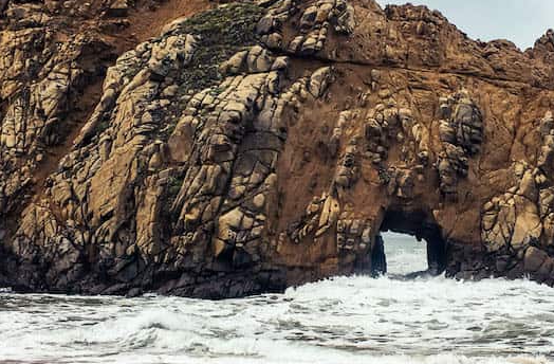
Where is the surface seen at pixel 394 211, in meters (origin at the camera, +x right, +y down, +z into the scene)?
(5.35, 1.30, 32.03)

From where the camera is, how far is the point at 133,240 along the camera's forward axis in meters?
30.1

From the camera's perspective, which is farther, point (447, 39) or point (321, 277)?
point (447, 39)

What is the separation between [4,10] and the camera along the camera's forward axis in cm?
3843

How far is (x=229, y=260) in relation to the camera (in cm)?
2934

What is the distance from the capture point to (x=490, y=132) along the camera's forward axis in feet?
109

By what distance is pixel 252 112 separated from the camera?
31032 mm

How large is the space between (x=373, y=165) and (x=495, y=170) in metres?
5.86

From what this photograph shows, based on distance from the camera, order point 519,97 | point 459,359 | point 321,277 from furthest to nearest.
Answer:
point 519,97, point 321,277, point 459,359

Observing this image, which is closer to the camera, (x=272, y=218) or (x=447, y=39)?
(x=272, y=218)

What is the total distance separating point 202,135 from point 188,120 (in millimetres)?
1059

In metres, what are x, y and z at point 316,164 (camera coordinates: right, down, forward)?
(1.78, -0.79, 31.42)

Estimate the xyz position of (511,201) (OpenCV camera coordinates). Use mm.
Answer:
(10529, 883, 31305)

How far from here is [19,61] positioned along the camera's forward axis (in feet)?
118

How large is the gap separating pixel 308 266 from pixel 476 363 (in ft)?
50.3

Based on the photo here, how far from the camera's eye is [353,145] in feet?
103

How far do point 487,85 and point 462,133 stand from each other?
4.30 metres

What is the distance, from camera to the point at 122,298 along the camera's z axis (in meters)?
28.6

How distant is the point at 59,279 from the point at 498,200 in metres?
19.2

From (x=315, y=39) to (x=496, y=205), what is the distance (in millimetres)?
11345

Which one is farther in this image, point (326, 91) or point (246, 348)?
point (326, 91)

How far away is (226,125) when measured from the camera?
30.3 meters

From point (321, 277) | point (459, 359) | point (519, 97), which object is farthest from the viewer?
point (519, 97)
